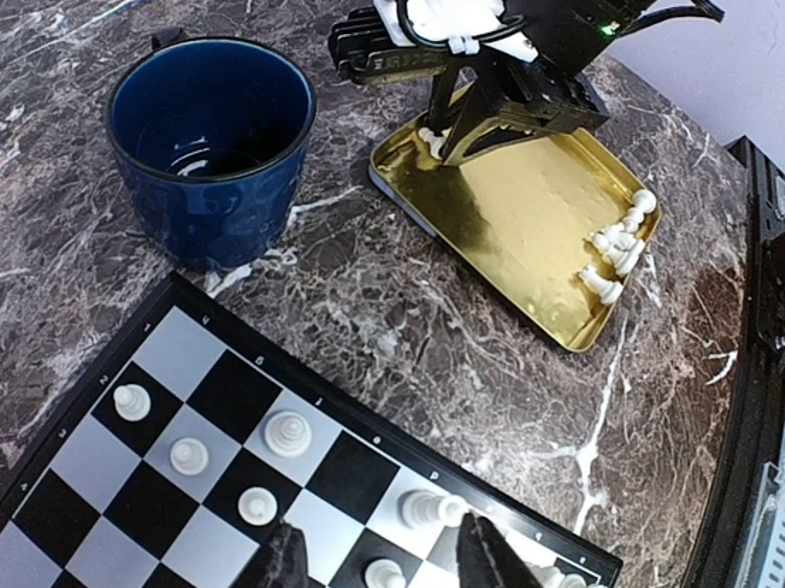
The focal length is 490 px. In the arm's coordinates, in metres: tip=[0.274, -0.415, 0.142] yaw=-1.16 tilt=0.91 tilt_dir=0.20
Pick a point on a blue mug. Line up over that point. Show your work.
Blue mug: pixel (211, 115)
Spot straight below the gripper: (311, 525)
Gap right in the picture ≈ -0.067 m
Gap up in the picture ≈ 0.196 m
Picture right, in the arm's axes = (cos(yaw), sin(yaw)) = (cos(-1.16), sin(-1.16)) = (0.399, -0.917)
Picture up, in the arm's axes = (-sin(yaw), cos(yaw)) = (0.917, 0.399)
Move = gap right × picture right + gap up × picture up = -0.067 × (0.399, -0.917) + 0.196 × (0.917, 0.399) = (0.153, 0.140) m
Target = tip + move = (0.274, -0.415) + (0.153, 0.140) = (0.427, -0.275) m
Length of the move = √(0.153² + 0.140²) = 0.207 m
Already lined up (within 0.02 m)? 0.207 ≥ 0.02, so no
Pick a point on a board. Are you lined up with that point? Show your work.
Board: pixel (95, 533)
Spot straight below the gripper: (311, 525)
Gap right in the picture ≈ -0.095 m
Gap up in the picture ≈ -0.012 m
Picture right, in the arm's axes = (cos(yaw), sin(yaw)) = (cos(-1.16), sin(-1.16)) = (0.399, -0.917)
Picture up, in the arm's axes = (-sin(yaw), cos(yaw)) = (0.917, 0.399)
Move = gap right × picture right + gap up × picture up = -0.095 × (0.399, -0.917) + (-0.012) × (0.917, 0.399) = (-0.049, 0.082) m
Target = tip + move = (0.274, -0.415) + (-0.049, 0.082) = (0.225, -0.333) m
Length of the move = √((-0.049)² + 0.082²) = 0.096 m
Lined up (within 0.02 m)? 0.096 ≥ 0.02, so no
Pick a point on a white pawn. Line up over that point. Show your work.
White pawn: pixel (608, 289)
Spot straight below the gripper: (311, 525)
Gap right in the picture ≈ 0.179 m
Gap up in the picture ≈ 0.130 m
Picture right, in the arm's axes = (cos(yaw), sin(yaw)) = (cos(-1.16), sin(-1.16)) = (0.399, -0.917)
Picture up, in the arm's axes = (-sin(yaw), cos(yaw)) = (0.917, 0.399)
Move = gap right × picture right + gap up × picture up = 0.179 × (0.399, -0.917) + 0.130 × (0.917, 0.399) = (0.191, -0.112) m
Target = tip + move = (0.274, -0.415) + (0.191, -0.112) = (0.465, -0.527) m
Length of the move = √(0.191² + (-0.112)²) = 0.221 m
Already lined up (within 0.02 m)? 0.221 ≥ 0.02, so no
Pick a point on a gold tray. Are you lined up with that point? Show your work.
Gold tray: pixel (517, 210)
Spot straight below the gripper: (311, 525)
Gap right in the picture ≈ 0.126 m
Gap up in the picture ≈ 0.187 m
Picture right, in the arm's axes = (cos(yaw), sin(yaw)) = (cos(-1.16), sin(-1.16)) = (0.399, -0.917)
Picture up, in the arm's axes = (-sin(yaw), cos(yaw)) = (0.917, 0.399)
Move = gap right × picture right + gap up × picture up = 0.126 × (0.399, -0.917) + 0.187 × (0.917, 0.399) = (0.222, -0.041) m
Target = tip + move = (0.274, -0.415) + (0.222, -0.041) = (0.496, -0.456) m
Length of the move = √(0.222² + (-0.041)²) = 0.226 m
Lined up (within 0.02 m)? 0.226 ≥ 0.02, so no
